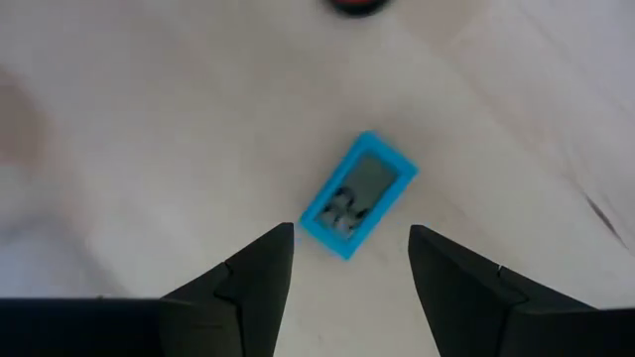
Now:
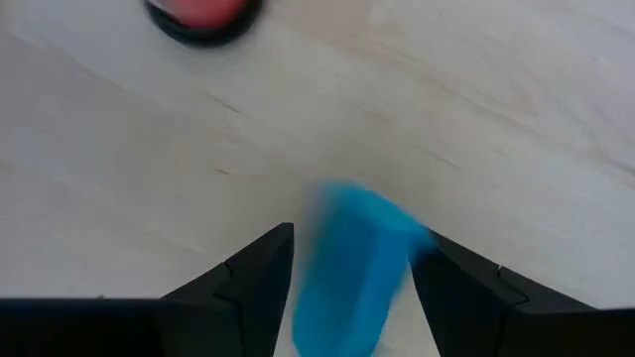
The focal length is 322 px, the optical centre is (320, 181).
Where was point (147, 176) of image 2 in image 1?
[270, 84]
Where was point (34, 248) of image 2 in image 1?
[177, 105]
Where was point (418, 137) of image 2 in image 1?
[457, 122]
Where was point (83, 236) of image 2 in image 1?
[213, 108]
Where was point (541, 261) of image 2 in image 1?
[504, 231]
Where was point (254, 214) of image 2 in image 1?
[331, 134]
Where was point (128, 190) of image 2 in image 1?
[254, 89]
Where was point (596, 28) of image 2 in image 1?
[601, 94]
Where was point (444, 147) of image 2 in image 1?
[471, 135]
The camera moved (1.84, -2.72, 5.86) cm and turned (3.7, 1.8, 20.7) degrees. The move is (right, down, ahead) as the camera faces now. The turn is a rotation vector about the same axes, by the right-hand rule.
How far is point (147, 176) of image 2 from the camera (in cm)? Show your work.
Match in image 1: (270, 84)
Lens distortion: small
Without the rotation = (270, 84) rotated by (-3.7, -1.8, -20.7) degrees = (233, 131)
Shift in x = 233 - 147 = 86 px
Pixels from centre = 233 - 320 = -87 px
Depth = (focal length * move right - pixels from centre * move ahead) / shift = (322 * 1.84 - (-87) * 5.86) / 86 = (592.48 - (-509.82)) / 86 = 1102.3 / 86 = 12.8 cm
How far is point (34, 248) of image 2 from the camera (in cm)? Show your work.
Match in image 1: (177, 105)
Lens distortion: small
Without the rotation = (177, 105) rotated by (-3.7, -1.8, -20.7) degrees = (152, 183)
Shift in x = 152 - 34 = 118 px
Pixels from centre = 152 - 320 = -168 px
Depth = (focal length * move right - pixels from centre * move ahead) / shift = (322 * 1.84 - (-168) * 5.86) / 118 = (592.48 - (-984.48)) / 118 = 1576.96 / 118 = 13.4 cm
